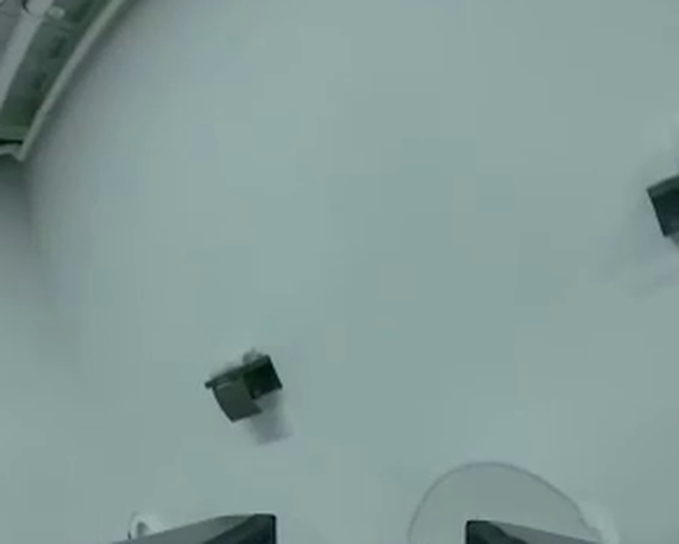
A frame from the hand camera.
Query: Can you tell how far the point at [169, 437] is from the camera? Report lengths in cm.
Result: Around 115.2 centimeters.
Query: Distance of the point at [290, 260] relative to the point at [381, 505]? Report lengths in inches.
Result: Around 27.0 inches.
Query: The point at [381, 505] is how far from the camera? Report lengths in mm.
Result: Around 793 millimeters.
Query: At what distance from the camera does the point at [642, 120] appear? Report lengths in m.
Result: Around 0.548 meters.
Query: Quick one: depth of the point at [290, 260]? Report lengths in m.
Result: Around 0.885 meters.
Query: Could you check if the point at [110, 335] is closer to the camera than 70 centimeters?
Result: No.
